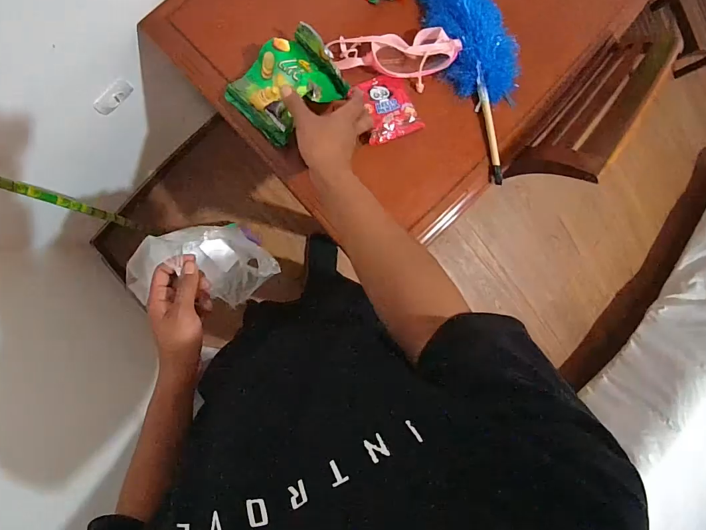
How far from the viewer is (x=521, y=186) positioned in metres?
1.442

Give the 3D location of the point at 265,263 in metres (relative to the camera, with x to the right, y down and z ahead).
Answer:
(-0.115, -0.001, 0.527)

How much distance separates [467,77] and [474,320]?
39.5 centimetres

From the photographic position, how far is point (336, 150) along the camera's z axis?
45.4 centimetres

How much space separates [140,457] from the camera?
35.5cm

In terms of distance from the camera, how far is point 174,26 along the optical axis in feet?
1.710

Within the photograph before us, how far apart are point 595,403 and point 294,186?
130.7 cm

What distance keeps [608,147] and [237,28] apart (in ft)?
2.054

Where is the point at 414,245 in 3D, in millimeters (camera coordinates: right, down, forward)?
(60, -18, 395)

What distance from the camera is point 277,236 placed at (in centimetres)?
132.2

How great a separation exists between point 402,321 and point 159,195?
109.4 cm

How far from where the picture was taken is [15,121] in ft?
1.396

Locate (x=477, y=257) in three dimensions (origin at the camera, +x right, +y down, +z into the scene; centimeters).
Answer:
(46.0, -2.1, 144.6)

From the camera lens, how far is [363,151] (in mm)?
579

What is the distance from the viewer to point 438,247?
139.8cm

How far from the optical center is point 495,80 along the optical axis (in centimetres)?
56.3
